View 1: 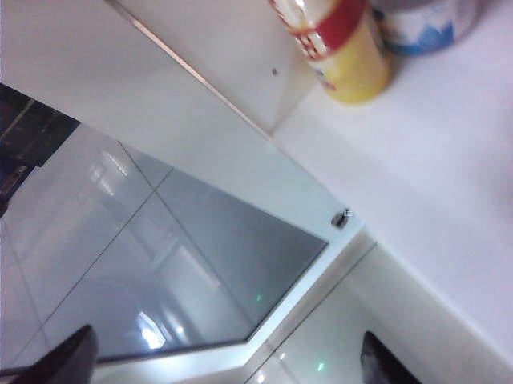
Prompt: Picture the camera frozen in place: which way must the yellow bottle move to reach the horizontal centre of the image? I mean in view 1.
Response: left

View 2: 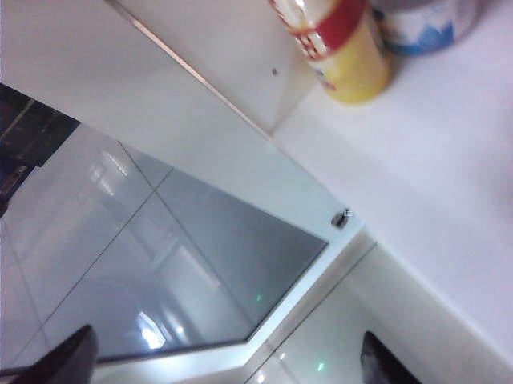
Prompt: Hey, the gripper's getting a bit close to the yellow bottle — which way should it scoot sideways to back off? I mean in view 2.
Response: left

